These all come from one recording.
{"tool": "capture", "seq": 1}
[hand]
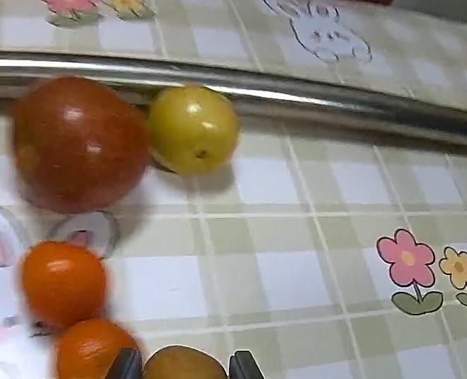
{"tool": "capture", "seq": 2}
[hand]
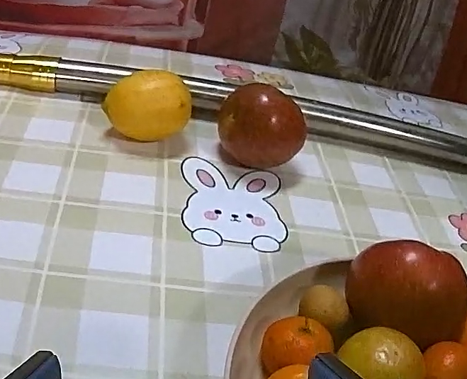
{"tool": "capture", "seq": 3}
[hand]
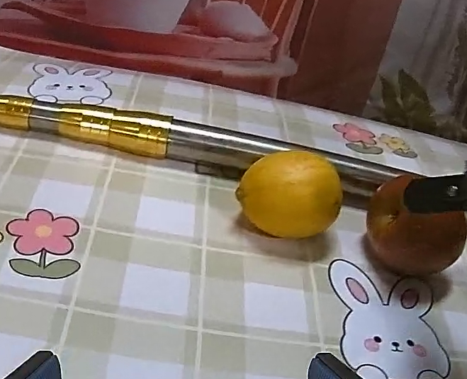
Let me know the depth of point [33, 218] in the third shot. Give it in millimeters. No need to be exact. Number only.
295

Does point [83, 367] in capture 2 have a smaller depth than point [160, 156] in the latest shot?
Yep.

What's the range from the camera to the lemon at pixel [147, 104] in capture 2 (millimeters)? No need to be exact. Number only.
368

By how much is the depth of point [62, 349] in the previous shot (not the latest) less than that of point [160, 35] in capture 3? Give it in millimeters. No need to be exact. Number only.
408

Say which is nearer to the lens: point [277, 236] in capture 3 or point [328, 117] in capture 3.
point [277, 236] in capture 3

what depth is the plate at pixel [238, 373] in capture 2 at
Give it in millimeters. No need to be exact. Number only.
224

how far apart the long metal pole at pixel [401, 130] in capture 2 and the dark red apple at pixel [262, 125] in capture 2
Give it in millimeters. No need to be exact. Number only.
165

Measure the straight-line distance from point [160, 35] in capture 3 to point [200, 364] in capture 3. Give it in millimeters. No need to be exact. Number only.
494

